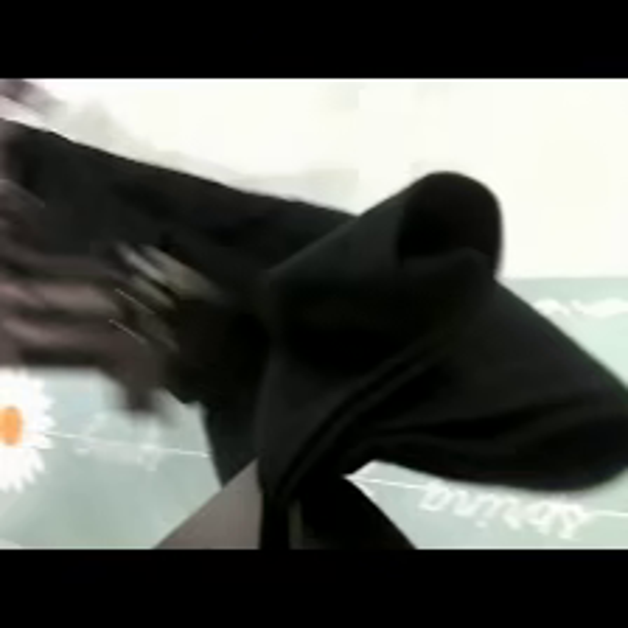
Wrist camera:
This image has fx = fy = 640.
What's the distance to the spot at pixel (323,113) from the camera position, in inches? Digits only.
17.9

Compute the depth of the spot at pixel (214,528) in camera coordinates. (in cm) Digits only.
14.0

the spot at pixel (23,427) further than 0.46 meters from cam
yes

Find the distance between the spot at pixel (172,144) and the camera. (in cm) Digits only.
52.1

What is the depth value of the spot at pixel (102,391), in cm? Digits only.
55.8

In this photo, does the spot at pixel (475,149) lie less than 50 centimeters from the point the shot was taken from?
yes

